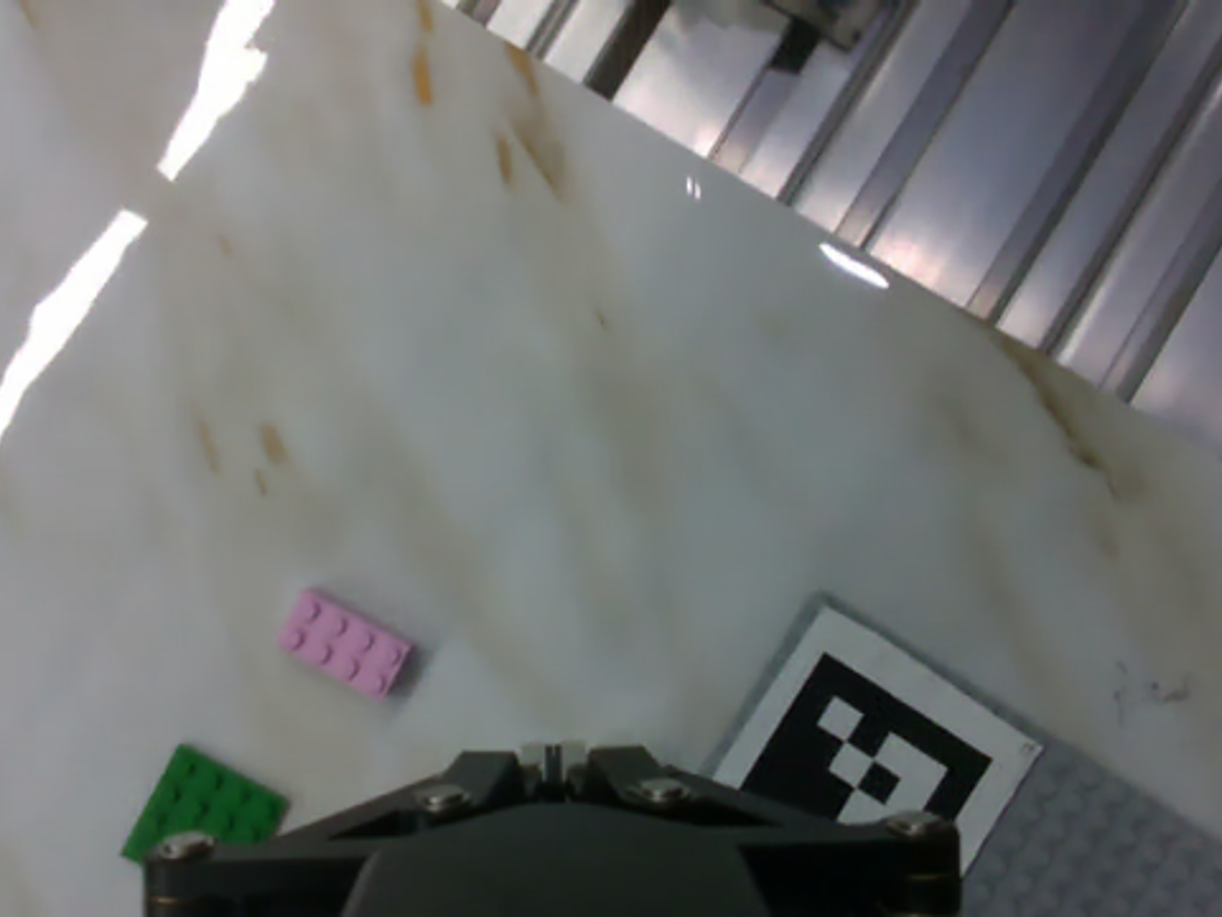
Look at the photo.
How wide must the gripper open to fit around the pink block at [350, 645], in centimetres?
1.7 centimetres
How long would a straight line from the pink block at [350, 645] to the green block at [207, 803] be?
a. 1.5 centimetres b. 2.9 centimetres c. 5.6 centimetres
c
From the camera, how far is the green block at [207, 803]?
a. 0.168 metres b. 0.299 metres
b
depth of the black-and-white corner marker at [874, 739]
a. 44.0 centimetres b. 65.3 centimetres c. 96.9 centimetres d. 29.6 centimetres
d
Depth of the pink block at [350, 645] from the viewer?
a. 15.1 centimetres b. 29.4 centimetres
b
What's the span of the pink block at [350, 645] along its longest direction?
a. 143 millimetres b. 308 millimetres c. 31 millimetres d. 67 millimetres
c
